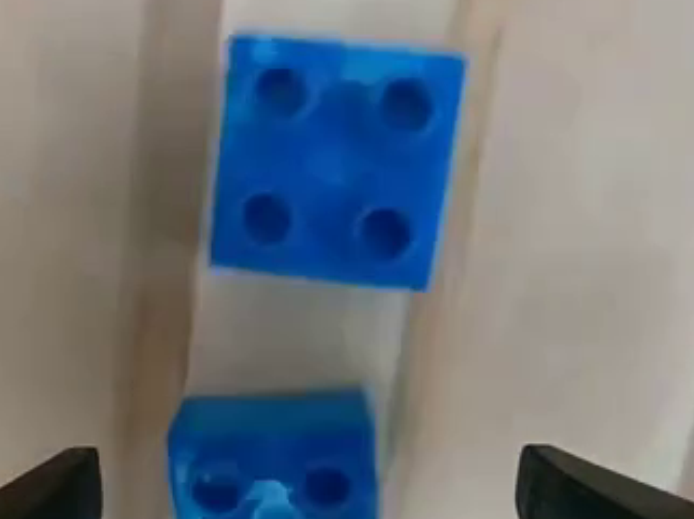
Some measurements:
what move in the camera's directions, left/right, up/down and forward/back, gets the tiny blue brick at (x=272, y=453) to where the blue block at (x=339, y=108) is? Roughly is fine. right by 1 centimetre, up by 5 centimetres, back by 1 centimetre
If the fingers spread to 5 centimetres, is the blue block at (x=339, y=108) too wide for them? no
